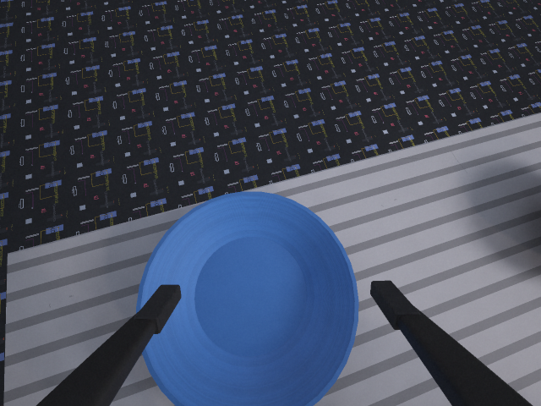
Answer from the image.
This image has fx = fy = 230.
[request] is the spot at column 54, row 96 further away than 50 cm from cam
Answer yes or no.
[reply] Yes.
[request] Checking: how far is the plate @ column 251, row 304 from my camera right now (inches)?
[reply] 7.3
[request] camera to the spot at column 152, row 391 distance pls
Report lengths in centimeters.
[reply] 16.7
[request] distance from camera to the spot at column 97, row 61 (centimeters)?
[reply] 109.3
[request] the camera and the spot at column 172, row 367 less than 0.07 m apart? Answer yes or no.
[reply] No.
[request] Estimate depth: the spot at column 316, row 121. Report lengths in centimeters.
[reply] 105.5
